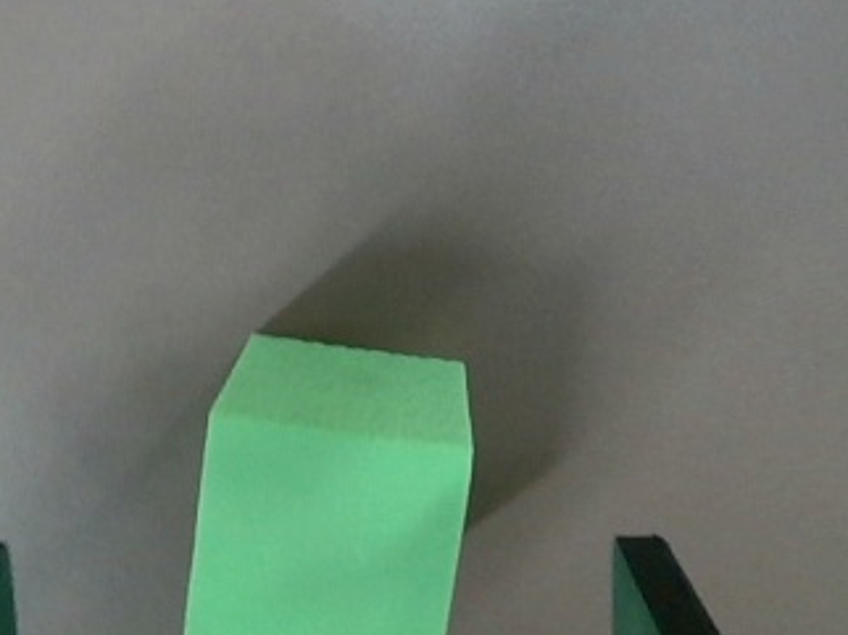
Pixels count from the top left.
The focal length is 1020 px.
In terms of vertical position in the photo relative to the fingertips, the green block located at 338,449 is further up.
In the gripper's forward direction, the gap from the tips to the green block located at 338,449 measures 0.071m.
